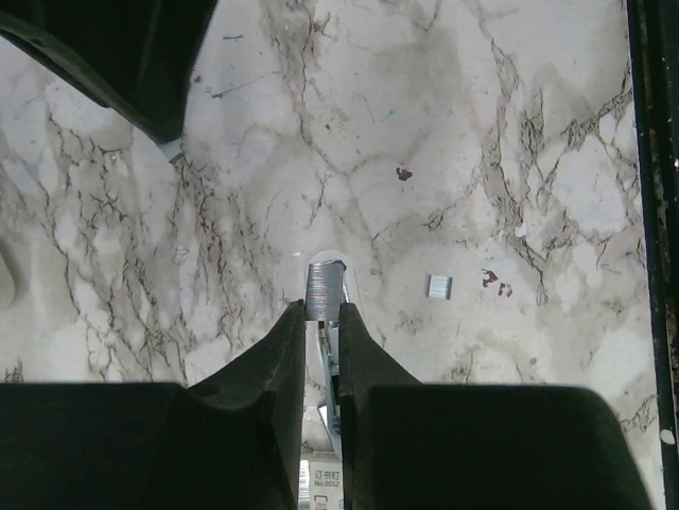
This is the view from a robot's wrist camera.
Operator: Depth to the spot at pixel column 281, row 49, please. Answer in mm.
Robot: 252 mm.
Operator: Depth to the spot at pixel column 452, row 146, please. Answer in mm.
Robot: 248 mm.
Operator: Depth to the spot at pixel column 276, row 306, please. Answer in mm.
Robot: 246 mm.
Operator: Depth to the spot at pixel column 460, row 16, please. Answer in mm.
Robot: 251 mm.
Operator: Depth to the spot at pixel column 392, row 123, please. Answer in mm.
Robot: 249 mm.
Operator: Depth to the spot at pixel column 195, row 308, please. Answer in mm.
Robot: 247 mm.
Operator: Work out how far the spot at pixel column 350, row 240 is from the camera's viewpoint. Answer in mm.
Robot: 247 mm.
